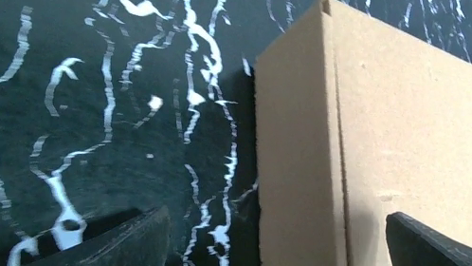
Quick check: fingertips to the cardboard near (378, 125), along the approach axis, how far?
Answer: 1.8 inches
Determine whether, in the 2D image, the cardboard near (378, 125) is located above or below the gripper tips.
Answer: above
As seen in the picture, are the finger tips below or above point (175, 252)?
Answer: above
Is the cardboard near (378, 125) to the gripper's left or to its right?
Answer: right
